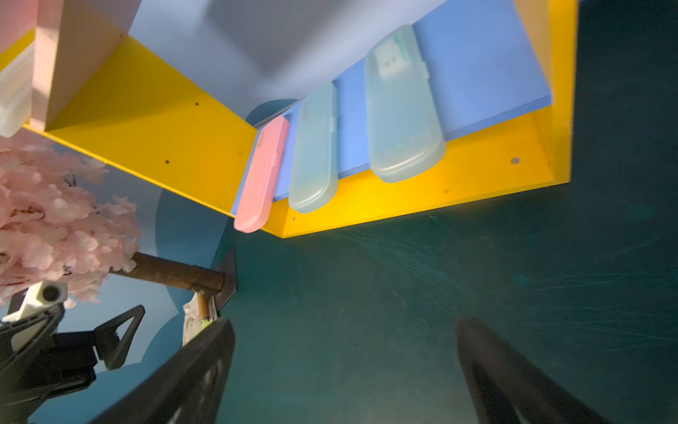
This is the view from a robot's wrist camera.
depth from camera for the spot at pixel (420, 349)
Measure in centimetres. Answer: approx. 29.9cm
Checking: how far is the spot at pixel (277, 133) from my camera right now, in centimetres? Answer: approx. 43.9cm
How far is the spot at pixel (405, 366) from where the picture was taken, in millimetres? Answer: approx. 302mm
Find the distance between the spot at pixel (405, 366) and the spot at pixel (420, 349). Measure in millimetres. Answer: approx. 29mm
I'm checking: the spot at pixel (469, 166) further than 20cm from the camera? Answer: yes
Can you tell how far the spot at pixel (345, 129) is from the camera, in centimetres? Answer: approx. 33.8cm
